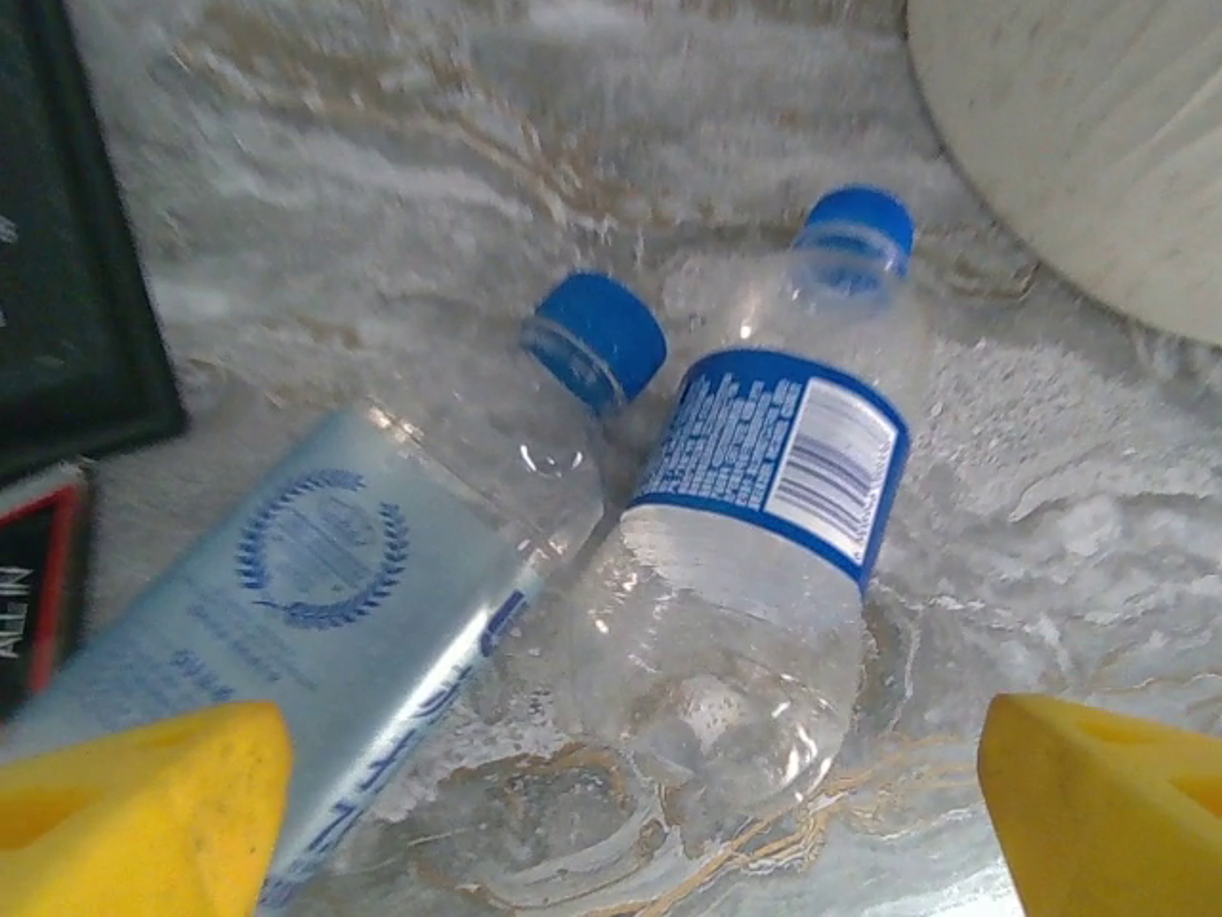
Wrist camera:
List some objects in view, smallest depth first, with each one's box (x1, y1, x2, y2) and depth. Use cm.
- clear plastic bottle: [0, 275, 666, 913], 13.2 cm
- clear plastic bottle: [569, 187, 928, 837], 14.1 cm
- black framed sign: [0, 0, 185, 481], 14.8 cm
- beige round object: [909, 0, 1222, 344], 19.9 cm

